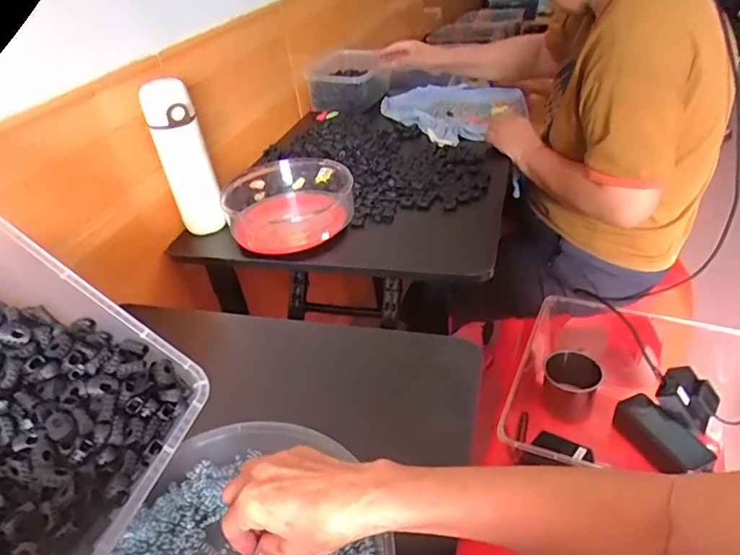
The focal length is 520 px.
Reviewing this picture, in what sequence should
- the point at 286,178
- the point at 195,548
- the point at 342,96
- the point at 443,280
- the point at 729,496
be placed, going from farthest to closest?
the point at 342,96 > the point at 286,178 > the point at 443,280 > the point at 195,548 > the point at 729,496

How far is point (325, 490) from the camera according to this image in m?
0.342

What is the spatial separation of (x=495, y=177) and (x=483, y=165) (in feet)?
0.163

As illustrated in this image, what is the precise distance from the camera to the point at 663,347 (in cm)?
133.9

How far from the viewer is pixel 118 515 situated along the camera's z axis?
1.176ft

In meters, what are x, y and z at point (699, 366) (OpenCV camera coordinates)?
(0.839, 0.227, 1.322)

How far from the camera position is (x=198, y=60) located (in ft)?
3.775

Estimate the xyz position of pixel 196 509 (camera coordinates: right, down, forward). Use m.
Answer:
(-0.145, 0.193, 0.432)

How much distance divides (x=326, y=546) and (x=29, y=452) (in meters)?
0.228

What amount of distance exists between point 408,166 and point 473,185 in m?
0.141

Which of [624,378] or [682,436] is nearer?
[682,436]

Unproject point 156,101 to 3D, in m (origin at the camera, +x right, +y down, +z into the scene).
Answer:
(-0.290, -0.239, 0.705)

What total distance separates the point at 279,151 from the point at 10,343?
715mm

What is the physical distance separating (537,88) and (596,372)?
0.846m

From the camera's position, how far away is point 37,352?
41.4 cm

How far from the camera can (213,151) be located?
133.6cm

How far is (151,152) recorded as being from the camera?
0.785 m

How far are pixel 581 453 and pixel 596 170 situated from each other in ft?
1.371

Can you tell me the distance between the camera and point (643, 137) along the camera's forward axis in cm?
80.0

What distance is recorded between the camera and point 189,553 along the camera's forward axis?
40.5 cm

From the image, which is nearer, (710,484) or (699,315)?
(710,484)

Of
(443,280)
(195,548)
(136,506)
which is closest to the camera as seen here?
(136,506)

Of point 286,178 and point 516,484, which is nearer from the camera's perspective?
point 516,484
